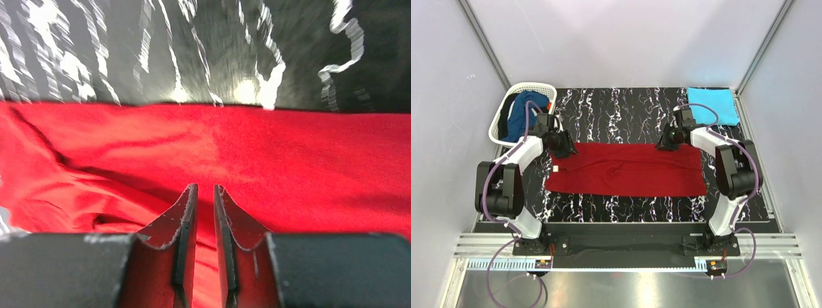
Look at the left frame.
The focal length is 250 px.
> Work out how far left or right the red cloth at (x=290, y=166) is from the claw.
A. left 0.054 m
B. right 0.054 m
B.
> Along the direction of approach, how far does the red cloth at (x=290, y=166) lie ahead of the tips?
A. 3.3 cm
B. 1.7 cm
B.
